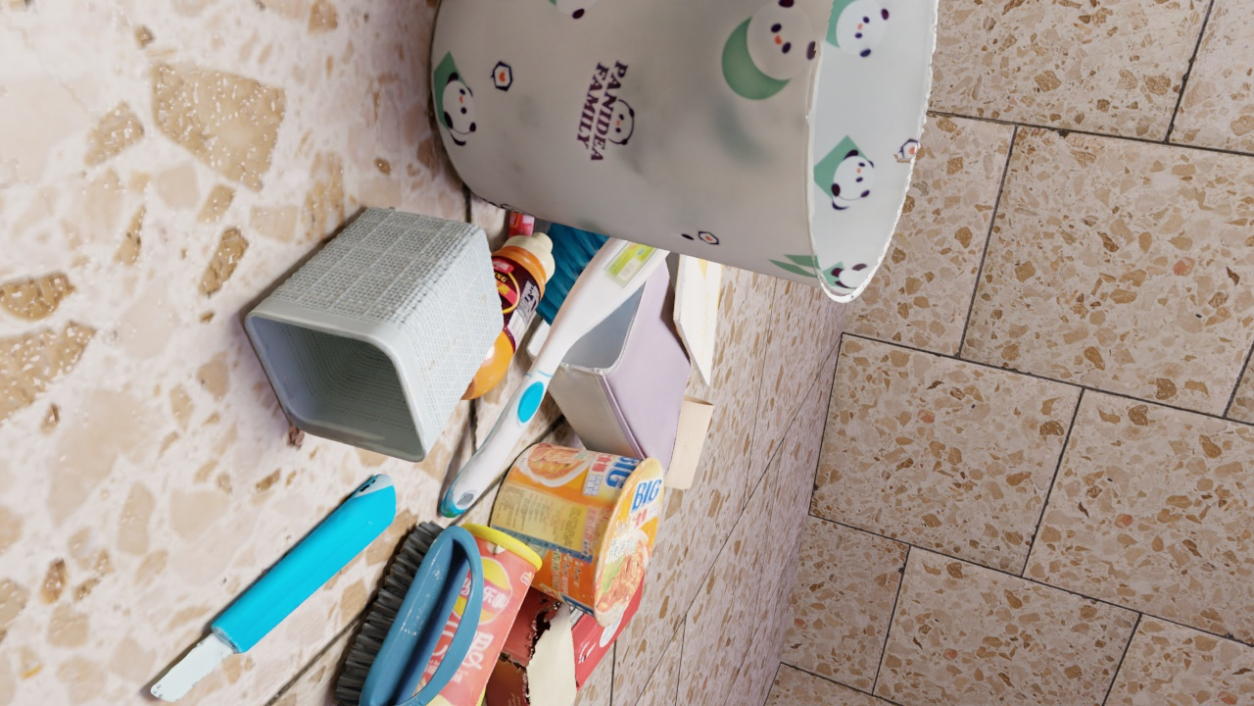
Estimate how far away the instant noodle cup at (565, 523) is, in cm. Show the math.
Opposite edges: (600, 452), (602, 626)
Physical span ≈ 15.4 cm
Apparent span = sqrt((602 - 600)^2 + (626 - 452)^2) = 174 px
Focal length ≈ 900 px
Depth = focal length * physical span / apparent span = 900 * 15.4 / 174 = 79.7 cm
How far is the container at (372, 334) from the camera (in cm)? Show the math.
Opposite edges: (243, 324), (501, 324)
Physical span ≈ 14.2 cm
Apparent span = 501 - 243 = 258 px
Depth = focal length * physical span / apparent span = 900 * 14.2 / 258 = 49.5 cm
